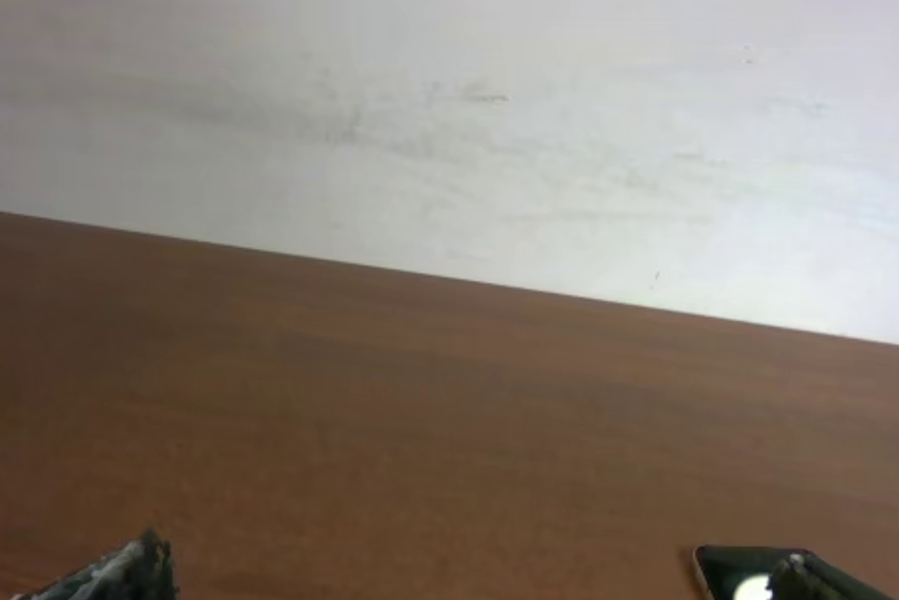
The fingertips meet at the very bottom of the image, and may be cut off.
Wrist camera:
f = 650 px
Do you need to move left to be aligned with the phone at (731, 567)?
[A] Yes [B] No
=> B
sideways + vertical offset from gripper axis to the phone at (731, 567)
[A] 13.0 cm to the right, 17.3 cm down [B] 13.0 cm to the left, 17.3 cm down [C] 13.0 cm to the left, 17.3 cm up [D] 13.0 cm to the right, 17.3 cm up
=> A
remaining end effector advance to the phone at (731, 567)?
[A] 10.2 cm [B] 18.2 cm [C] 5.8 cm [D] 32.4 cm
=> B
